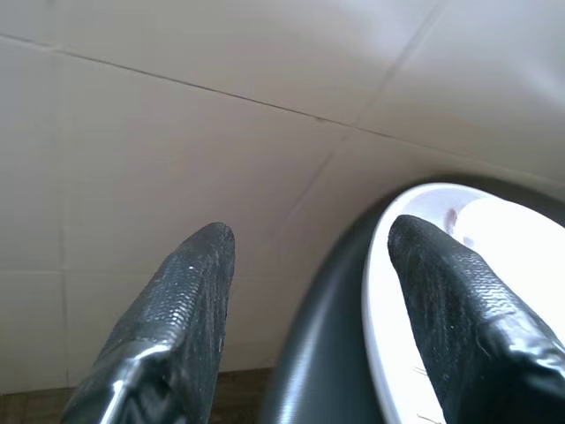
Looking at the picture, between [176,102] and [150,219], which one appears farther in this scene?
[150,219]

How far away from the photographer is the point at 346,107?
25.7 centimetres

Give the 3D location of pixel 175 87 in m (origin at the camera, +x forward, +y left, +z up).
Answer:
(0.223, 0.066, 0.074)

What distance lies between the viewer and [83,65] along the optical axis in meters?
0.20

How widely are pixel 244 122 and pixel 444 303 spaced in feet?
0.69

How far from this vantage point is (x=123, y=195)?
291mm

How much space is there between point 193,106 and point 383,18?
12.8 cm

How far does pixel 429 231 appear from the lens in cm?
8.7

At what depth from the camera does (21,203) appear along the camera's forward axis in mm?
274

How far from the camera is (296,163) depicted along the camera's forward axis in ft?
1.00

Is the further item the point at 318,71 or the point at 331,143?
the point at 331,143

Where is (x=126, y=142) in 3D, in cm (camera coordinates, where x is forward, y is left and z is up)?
(25.0, 10.8, 4.4)

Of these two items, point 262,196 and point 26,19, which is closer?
point 26,19

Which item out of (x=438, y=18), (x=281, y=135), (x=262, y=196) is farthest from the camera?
(x=262, y=196)

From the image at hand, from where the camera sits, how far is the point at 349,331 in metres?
0.16

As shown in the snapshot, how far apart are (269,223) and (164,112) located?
0.548 feet

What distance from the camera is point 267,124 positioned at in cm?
26.1

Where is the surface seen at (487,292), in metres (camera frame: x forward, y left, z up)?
(0.063, -0.036, -0.015)

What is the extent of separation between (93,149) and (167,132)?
0.05 meters

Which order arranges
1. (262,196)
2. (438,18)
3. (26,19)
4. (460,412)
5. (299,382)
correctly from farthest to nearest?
(262,196)
(438,18)
(26,19)
(299,382)
(460,412)

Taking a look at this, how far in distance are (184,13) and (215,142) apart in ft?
0.33

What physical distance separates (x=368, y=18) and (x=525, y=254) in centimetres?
19.5

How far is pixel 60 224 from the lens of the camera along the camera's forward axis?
30.2cm
